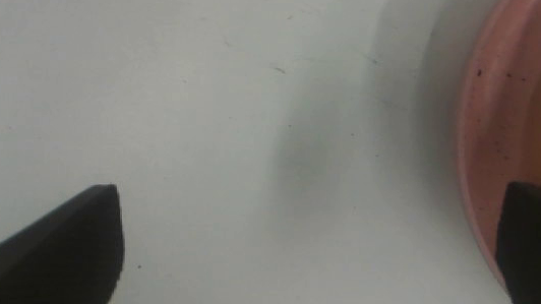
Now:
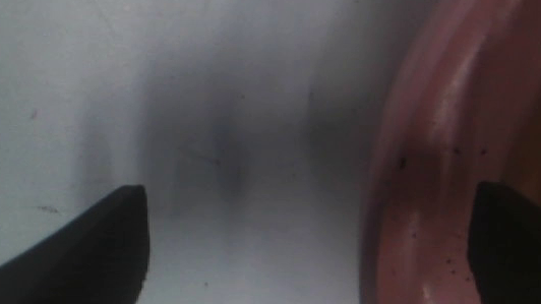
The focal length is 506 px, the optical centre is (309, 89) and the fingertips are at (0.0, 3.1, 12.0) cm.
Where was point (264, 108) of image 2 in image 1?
[406, 34]
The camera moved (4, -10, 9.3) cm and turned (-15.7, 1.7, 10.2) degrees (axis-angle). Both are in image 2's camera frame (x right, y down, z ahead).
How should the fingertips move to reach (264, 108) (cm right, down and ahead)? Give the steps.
Match in image 1: (406, 34)
Lens distortion: small
Corrected for the turn = (406, 34) rotated by (15.7, -1.7, -10.2) degrees = (372, -130)
Shift in y = -130 - 108 = -238 px
Pixels from centre = -130 - 89 = -219 px
Depth = (focal length · move down - pixels from centre · move ahead) / shift = (506 · (-10) - (-219) · 9.3) / (-238) = (-5060 - (-2036.7)) / (-238) = -3023.3 / (-238) = 12.7 cm
Right of the camera = (x - centre x) · depth / focal length = (264 - 309) · 12.7 / 506 = -1.1 cm
Down from the camera = (y - centre y) · depth / focal length = (108 - 89) · 12.7 / 506 = 0.5 cm
Offset = (right, down, depth) - fingertips = (-1.1, 0.5, 12.7) - (0.0, 3.1, 12.0) = (-1.1, -2.6, 0.7) cm
If I closed now, would that point be between the fingertips? no
